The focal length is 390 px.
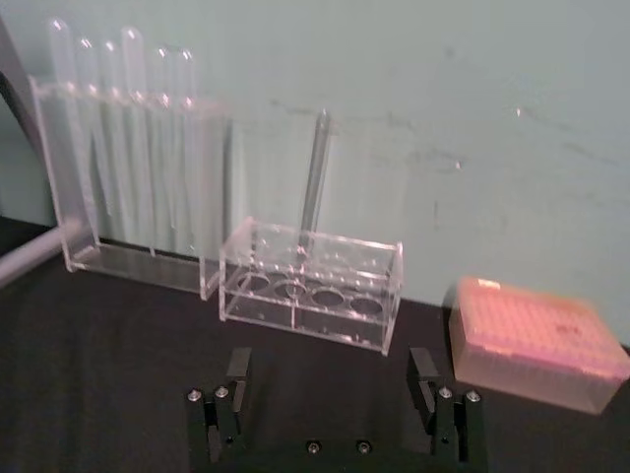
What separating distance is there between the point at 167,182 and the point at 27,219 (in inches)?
8.74

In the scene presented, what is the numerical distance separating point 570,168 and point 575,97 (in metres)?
0.059

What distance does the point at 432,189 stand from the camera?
36.6 cm

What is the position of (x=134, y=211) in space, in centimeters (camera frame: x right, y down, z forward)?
(-20.5, -2.9, 44.3)

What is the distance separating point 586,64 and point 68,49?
16.52 inches

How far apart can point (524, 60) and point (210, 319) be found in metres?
0.344

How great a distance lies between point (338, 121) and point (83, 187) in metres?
0.261

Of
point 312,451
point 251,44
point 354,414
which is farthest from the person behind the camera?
point 251,44

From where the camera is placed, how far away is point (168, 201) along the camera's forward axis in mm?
427

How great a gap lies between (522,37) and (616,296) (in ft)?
0.857

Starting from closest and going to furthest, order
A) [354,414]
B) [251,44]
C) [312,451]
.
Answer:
[312,451] < [354,414] < [251,44]

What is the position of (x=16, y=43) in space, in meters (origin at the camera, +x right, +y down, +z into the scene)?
(-0.302, -0.197, 0.392)

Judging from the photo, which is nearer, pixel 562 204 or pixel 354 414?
pixel 354 414

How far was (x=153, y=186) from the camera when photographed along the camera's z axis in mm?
422

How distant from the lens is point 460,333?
0.329 m

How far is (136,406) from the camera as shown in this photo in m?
0.266

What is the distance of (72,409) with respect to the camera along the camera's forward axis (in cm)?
25.8

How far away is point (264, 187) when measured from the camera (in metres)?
0.403

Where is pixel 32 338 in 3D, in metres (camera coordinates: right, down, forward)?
(-0.226, 0.082, 0.310)

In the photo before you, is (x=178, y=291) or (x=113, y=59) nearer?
(x=113, y=59)

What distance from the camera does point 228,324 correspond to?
1.155 feet

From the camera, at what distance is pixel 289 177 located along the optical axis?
0.392 metres

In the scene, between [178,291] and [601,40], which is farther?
[178,291]
